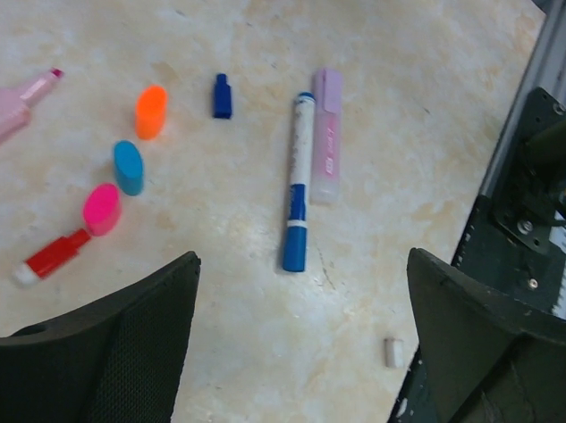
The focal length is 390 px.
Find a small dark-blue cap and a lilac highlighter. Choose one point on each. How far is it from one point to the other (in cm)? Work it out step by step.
Small dark-blue cap: pixel (222, 95), depth ≈ 28.5 cm
Lilac highlighter: pixel (326, 137), depth ≈ 30.6 cm
Gap across the image ≈ 8.3 cm
Depth gap = 30.6 - 28.5 = 2.1 cm
Straight-line distance = √(gap across the image² + depth gap²) = √(8.3² + 2.1²) = 8.6 cm
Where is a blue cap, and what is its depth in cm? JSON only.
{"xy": [294, 249], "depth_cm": 26.9}
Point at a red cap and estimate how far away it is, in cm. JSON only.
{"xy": [53, 256], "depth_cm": 21.5}
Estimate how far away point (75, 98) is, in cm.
25.5
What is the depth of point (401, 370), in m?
0.290
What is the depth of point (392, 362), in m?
0.282
